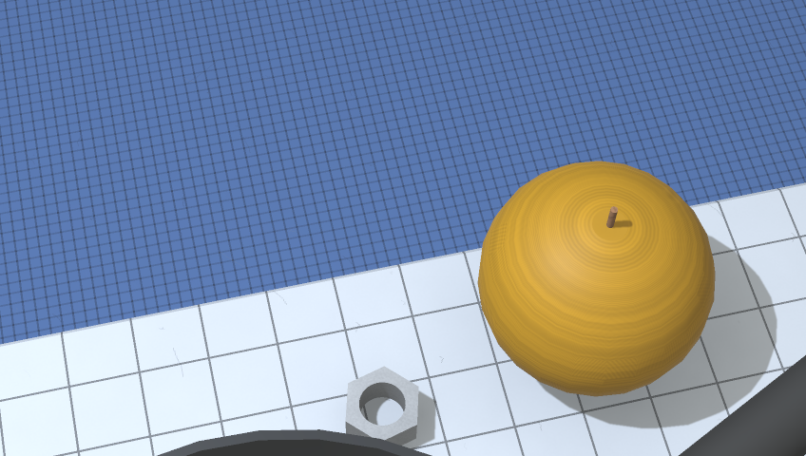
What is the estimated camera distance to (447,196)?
1502 mm

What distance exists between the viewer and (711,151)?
153.3 centimetres

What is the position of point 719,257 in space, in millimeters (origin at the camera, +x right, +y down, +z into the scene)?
(124, 12, 606)

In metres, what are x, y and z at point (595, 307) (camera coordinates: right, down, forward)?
(0.064, 0.026, 0.516)

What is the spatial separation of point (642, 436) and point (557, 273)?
86mm

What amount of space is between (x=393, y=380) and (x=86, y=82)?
106.5 centimetres

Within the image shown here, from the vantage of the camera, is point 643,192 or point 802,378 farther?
point 643,192

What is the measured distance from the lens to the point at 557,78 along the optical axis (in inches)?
61.91

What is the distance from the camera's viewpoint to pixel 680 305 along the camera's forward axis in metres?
0.524

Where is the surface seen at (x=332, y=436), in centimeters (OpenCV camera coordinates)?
(-2.0, 6.0, 44.4)

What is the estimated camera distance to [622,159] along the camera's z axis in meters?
1.526

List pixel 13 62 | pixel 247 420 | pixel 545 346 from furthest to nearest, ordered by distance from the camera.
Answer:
pixel 13 62 > pixel 247 420 > pixel 545 346

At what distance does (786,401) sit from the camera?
1.433 ft

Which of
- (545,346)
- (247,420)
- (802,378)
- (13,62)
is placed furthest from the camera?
(13,62)

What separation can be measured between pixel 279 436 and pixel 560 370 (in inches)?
4.97

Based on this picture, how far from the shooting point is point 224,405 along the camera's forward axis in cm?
57.2

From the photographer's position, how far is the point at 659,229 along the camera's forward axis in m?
0.525

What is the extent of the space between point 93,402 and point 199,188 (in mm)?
939

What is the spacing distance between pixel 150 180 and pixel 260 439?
1.087 metres

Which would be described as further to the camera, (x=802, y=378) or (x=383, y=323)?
(x=383, y=323)

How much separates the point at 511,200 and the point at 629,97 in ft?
3.406

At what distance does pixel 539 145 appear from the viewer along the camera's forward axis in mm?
1532

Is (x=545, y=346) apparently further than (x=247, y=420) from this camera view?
No
